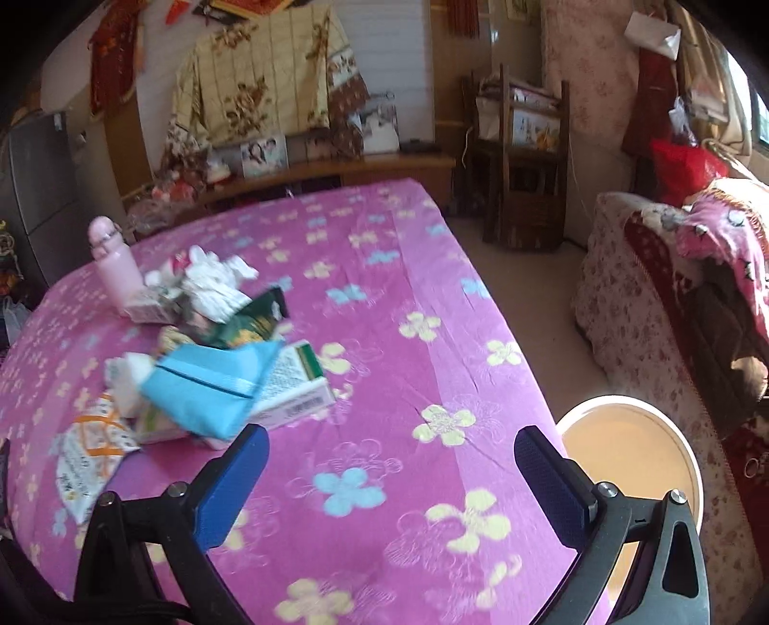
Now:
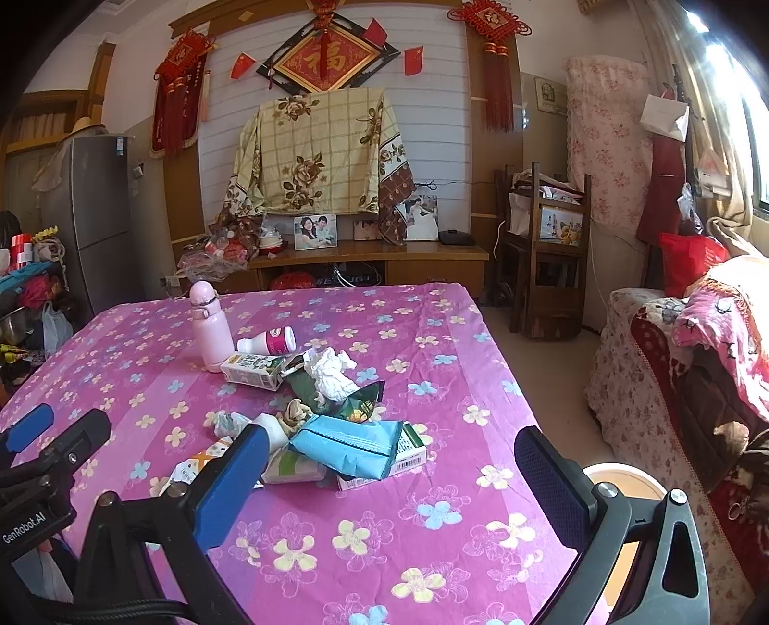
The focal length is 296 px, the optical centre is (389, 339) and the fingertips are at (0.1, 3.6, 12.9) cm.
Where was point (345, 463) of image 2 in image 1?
[186, 412]
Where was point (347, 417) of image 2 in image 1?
[228, 342]
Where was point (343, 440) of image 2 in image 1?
[197, 376]
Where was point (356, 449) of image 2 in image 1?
[209, 389]
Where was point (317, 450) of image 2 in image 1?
[163, 394]
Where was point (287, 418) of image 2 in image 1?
[159, 354]
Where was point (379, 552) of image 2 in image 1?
[259, 549]
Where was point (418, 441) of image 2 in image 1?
[316, 369]
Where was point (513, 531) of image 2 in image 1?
[471, 521]
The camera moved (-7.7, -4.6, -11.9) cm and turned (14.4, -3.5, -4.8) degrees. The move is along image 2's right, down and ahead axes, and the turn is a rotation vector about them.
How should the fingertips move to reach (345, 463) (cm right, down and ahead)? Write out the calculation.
Same point in image 1: (186, 412)
Lens distortion: too large to triangulate
Depth ≈ 25.9 cm
Right of the camera ≈ -4.1 cm
Down from the camera ≈ 11.7 cm
Offset = (right, down, depth) - fingertips = (-4.1, 11.7, 25.9) - (0.1, 3.6, 12.9) = (-4.2, 8.1, 13.0) cm
Between the fingers? no
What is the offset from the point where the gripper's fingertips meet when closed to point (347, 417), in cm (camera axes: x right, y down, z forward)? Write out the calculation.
Same point in image 1: (228, 342)
Lens distortion: too large to triangulate
Depth ≈ 36.0 cm
Right of the camera ≈ -5.3 cm
Down from the camera ≈ 9.8 cm
Offset = (right, down, depth) - fingertips = (-5.3, 9.8, 36.0) - (0.1, 3.6, 12.9) = (-5.4, 6.2, 23.1) cm
Between the fingers? no
